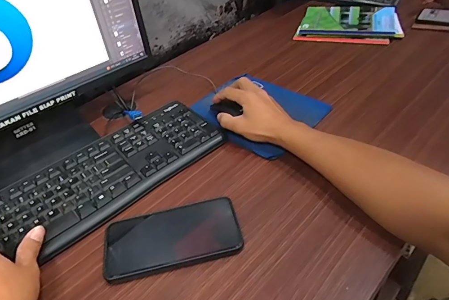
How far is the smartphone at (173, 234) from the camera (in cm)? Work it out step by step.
Edge pixels: (103, 257), (239, 224)
Physical size across the view ≈ 16.9 cm
Apparent size = √((239 - 103)² + (257 - 224)²) = 140 px
Focal length ≈ 340 px
Depth = focal length · physical size / apparent size = 340 · 16.9 / 140 = 41.0 cm
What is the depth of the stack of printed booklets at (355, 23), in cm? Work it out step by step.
Edge pixels: (294, 33), (404, 33)
Physical size across the view ≈ 26.9 cm
Apparent size = 404 - 294 = 110 px
Depth = focal length · physical size / apparent size = 340 · 26.9 / 110 = 83.1 cm
